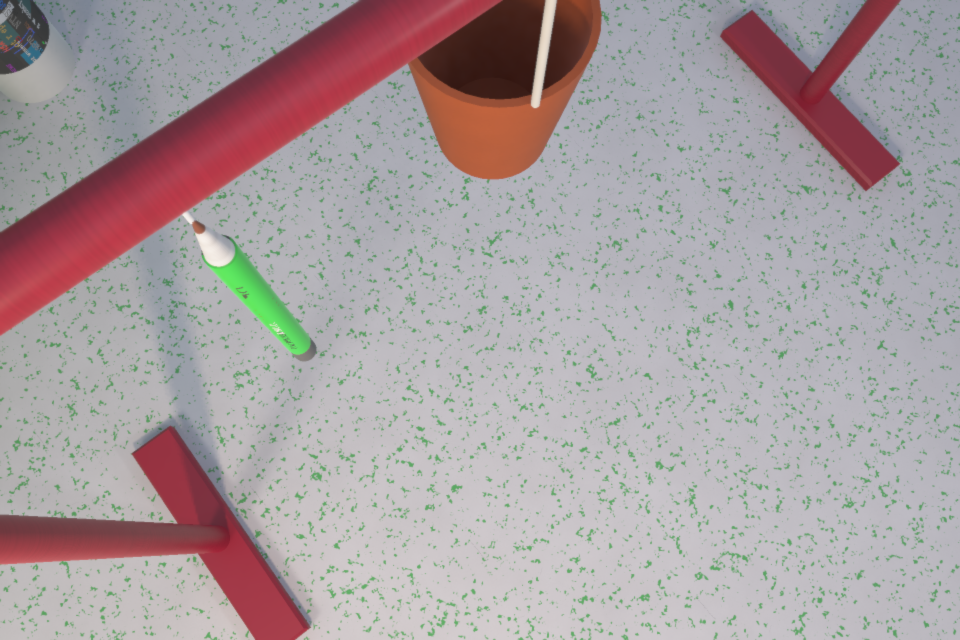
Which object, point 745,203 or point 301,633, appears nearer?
point 301,633

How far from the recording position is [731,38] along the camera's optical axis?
2.083ft

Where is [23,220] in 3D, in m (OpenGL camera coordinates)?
(-0.090, 0.020, -0.167)

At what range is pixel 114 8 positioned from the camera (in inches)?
25.43

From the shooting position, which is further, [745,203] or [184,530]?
[745,203]

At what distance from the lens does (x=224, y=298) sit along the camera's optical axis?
0.590 metres

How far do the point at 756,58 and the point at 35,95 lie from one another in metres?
0.532

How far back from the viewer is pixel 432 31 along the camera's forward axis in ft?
0.603

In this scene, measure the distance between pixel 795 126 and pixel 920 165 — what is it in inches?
3.73

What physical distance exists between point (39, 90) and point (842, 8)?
23.91 inches

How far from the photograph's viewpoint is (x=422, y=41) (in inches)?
7.25

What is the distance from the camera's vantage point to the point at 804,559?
55.1 centimetres

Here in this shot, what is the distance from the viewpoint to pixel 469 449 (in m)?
0.566

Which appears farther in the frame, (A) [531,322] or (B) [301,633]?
(A) [531,322]

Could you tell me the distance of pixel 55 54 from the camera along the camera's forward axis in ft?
1.985

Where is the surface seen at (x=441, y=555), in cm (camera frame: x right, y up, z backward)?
(-2.5, -15.3, -54.8)

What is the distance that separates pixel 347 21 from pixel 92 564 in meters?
0.481
